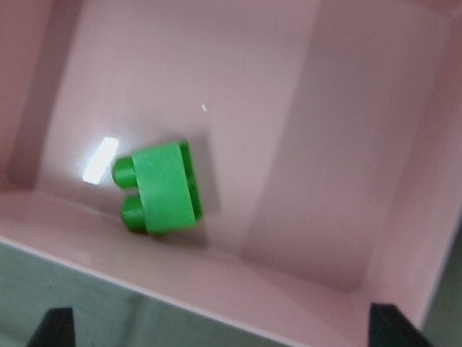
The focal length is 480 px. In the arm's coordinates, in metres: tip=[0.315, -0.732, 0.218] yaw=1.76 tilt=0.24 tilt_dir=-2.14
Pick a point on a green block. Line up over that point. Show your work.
Green block: at (165, 206)
Where the gripper would land: (249, 231)
Gap right in the picture ≈ -0.059 m
Gap up in the picture ≈ 0.022 m
Picture right, in the arm's axes = (cos(yaw), sin(yaw)) = (cos(1.76), sin(1.76)) = (-0.188, 0.982)
Picture up, in the arm's axes = (-sin(yaw), cos(yaw)) = (-0.982, -0.188)
Move = gap right * picture right + gap up * picture up = -0.059 * (-0.188, 0.982) + 0.022 * (-0.982, -0.188) = (-0.011, -0.062) m
Target = tip + move = (0.315, -0.732) + (-0.011, -0.062) = (0.304, -0.794) m
Length of the move = sqrt((-0.011)^2 + (-0.062)^2) = 0.063 m
Already lined up (within 0.02 m)? 0.063 >= 0.02, so no
